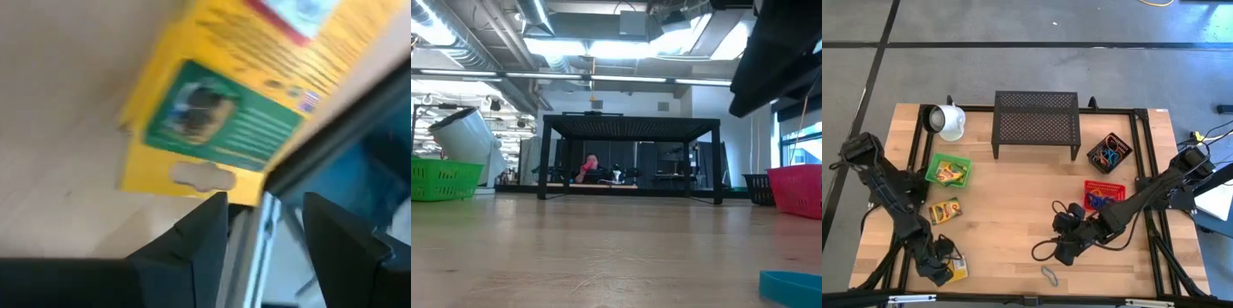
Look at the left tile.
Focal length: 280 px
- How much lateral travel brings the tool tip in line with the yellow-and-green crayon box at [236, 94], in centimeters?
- Left: 1.1cm
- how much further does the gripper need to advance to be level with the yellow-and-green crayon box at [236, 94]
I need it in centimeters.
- ~1.1cm
